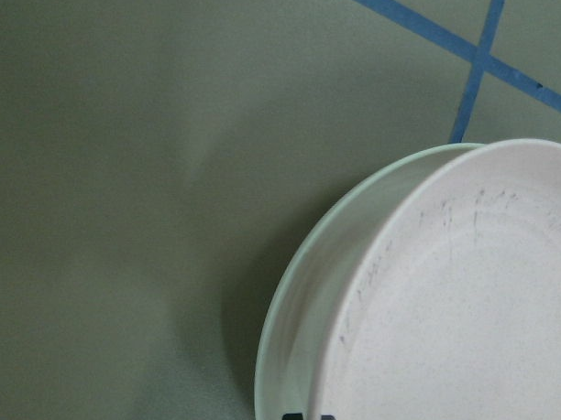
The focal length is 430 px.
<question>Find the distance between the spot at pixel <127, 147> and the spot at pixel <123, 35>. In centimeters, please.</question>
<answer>4.5cm</answer>
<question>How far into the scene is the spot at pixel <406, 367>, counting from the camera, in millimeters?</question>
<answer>200mm</answer>
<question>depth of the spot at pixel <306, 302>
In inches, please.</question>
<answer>7.6in</answer>
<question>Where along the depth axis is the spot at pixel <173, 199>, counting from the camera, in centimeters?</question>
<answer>18.9cm</answer>
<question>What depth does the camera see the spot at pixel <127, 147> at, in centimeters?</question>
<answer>17.9cm</answer>
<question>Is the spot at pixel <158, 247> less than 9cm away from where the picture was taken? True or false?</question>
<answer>false</answer>
